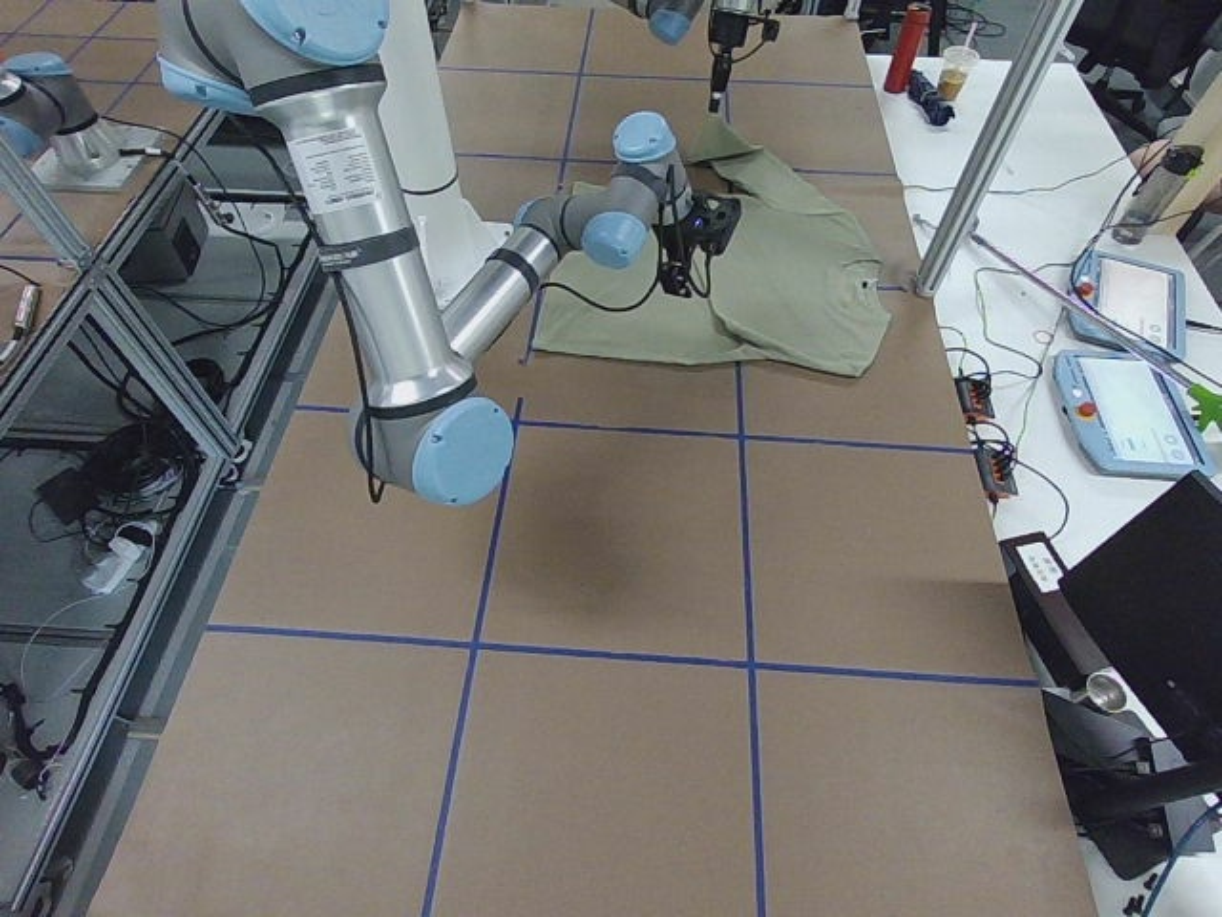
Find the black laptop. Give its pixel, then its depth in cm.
(1135, 625), 90.1 cm
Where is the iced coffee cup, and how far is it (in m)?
(957, 63), 2.018 m
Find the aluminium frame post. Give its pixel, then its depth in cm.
(1049, 35), 101.8 cm
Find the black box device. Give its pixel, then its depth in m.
(188, 245), 2.504 m
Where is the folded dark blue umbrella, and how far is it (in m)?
(921, 90), 2.034 m
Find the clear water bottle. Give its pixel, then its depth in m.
(1156, 188), 1.650 m
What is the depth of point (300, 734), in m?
0.951
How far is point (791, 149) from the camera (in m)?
1.745
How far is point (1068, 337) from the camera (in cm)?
151.3
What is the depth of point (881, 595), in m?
1.071
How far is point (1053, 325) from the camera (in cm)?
153.4
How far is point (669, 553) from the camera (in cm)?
110.5
